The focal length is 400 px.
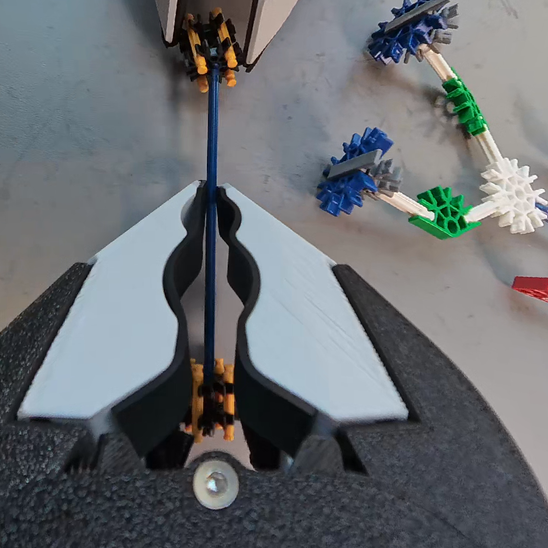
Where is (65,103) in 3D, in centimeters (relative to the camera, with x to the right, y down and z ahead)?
(-8.1, -6.5, 13.4)

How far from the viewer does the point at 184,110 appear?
15.4 cm

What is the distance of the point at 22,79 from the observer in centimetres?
12.7

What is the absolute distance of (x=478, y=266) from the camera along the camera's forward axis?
0.220m

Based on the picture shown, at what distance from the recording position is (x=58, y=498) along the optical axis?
5.0 cm

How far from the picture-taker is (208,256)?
14.2 cm

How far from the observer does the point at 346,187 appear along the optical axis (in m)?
0.159

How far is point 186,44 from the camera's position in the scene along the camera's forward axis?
14.1cm

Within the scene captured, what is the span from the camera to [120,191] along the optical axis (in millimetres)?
144

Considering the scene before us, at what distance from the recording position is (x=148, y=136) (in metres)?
0.148

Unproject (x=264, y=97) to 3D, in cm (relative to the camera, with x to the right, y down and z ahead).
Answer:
(-0.6, -8.0, 16.9)

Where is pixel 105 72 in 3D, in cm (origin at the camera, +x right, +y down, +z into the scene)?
(-6.8, -8.0, 14.0)
